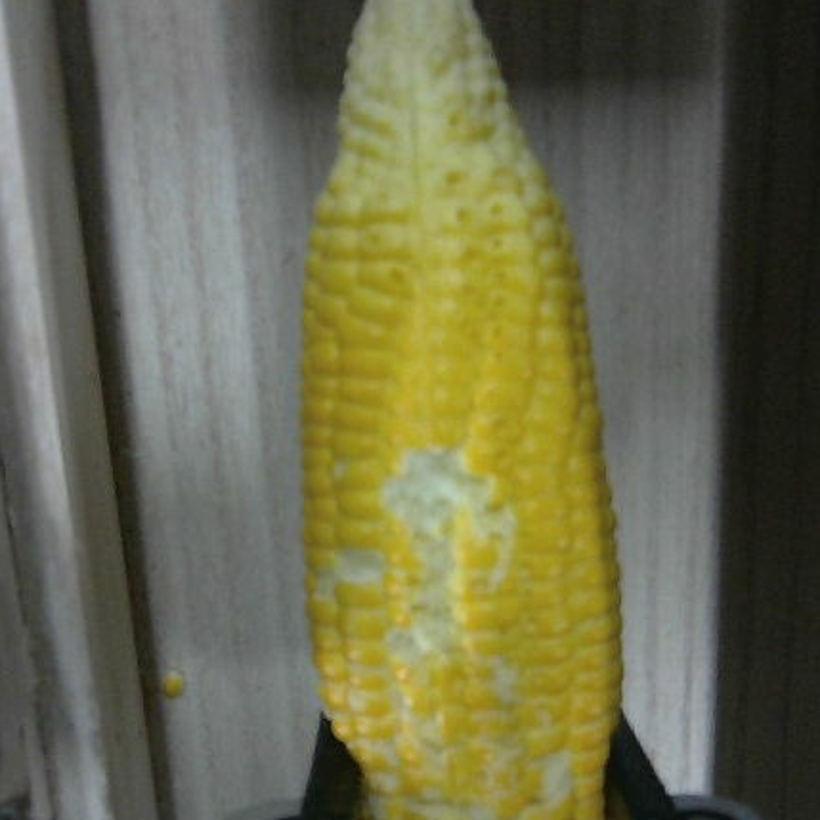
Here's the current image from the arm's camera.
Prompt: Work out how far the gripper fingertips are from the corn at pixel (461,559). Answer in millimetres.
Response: approx 60 millimetres

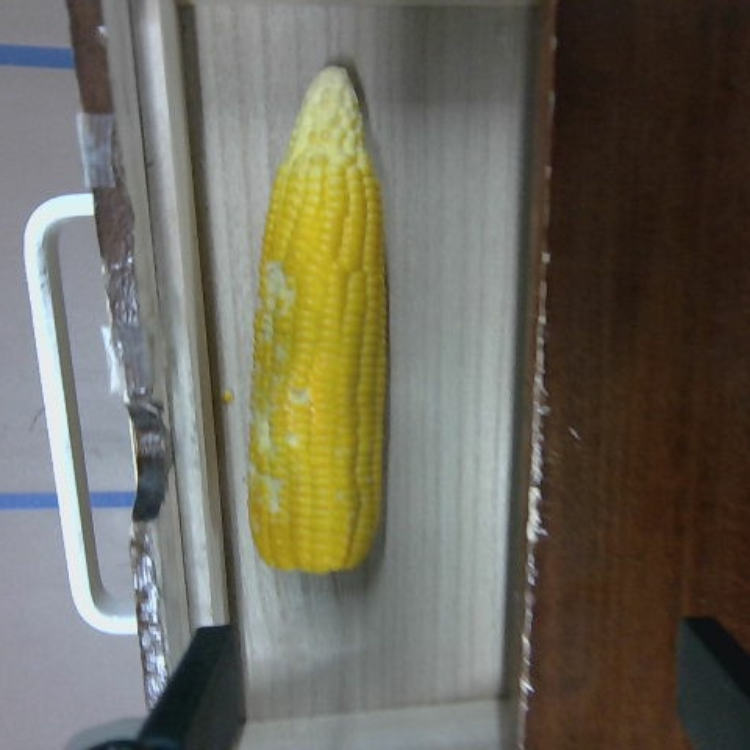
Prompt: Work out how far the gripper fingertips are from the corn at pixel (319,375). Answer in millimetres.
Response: approx 105 millimetres

